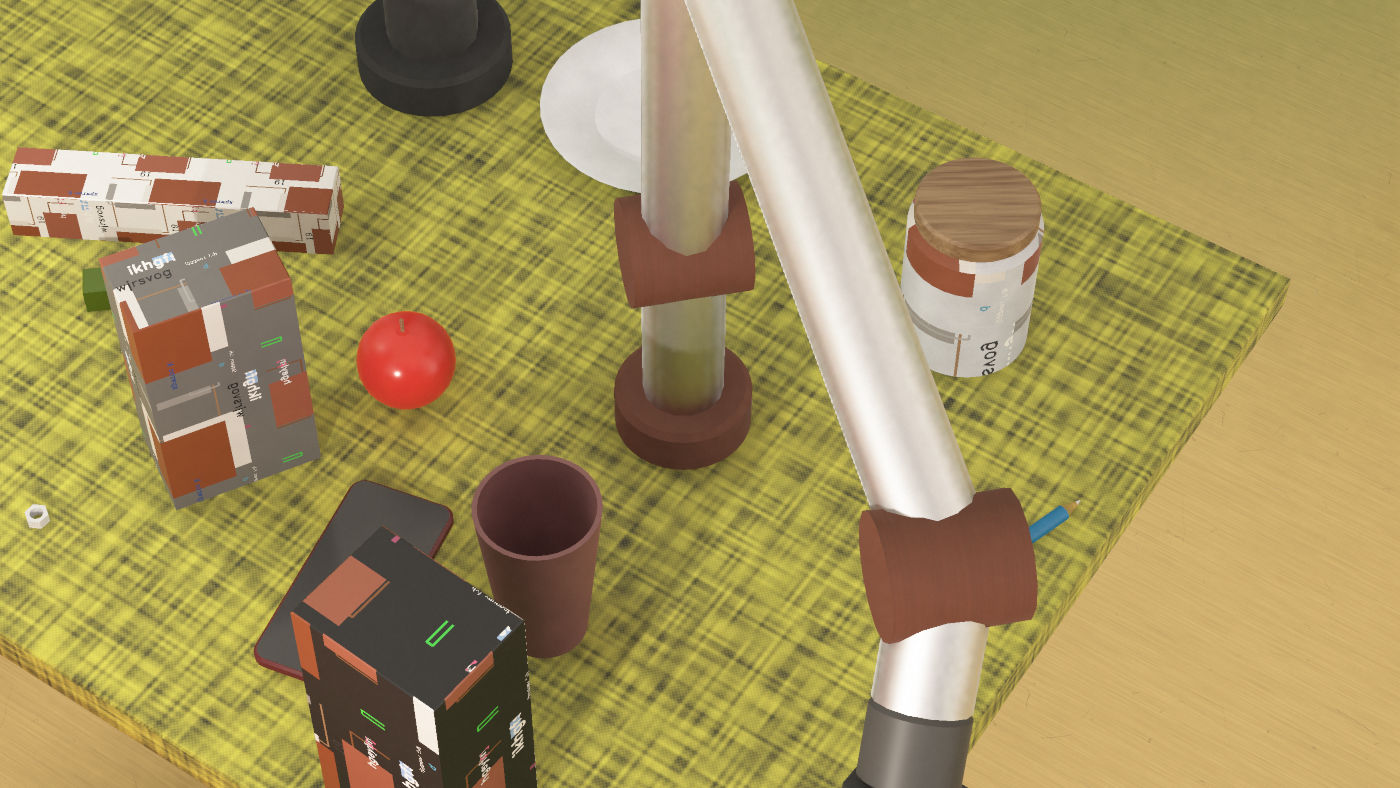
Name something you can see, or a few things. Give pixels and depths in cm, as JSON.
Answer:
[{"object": "jar", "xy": [972, 264], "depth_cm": 160.9}]

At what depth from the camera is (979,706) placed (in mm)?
1539

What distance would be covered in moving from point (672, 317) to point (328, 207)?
0.960 ft

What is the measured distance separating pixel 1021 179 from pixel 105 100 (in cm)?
64.9

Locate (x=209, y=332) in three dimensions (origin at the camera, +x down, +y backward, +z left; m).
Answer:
(-0.035, -1.520, 0.280)

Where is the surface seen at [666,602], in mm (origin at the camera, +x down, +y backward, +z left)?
(124, -1583, 20)

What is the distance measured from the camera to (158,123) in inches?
72.03

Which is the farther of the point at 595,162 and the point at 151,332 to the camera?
the point at 595,162

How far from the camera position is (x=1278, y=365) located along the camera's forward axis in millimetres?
2501

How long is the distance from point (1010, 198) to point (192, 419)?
0.509 meters

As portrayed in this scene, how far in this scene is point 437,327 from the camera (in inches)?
65.05

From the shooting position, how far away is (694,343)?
157.5cm

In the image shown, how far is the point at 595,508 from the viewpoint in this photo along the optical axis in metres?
1.496

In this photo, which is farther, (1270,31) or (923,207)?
(1270,31)

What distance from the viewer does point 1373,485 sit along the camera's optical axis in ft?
7.918

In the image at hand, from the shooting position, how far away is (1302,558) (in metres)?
2.362

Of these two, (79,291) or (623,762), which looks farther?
(79,291)

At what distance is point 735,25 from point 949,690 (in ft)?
1.097
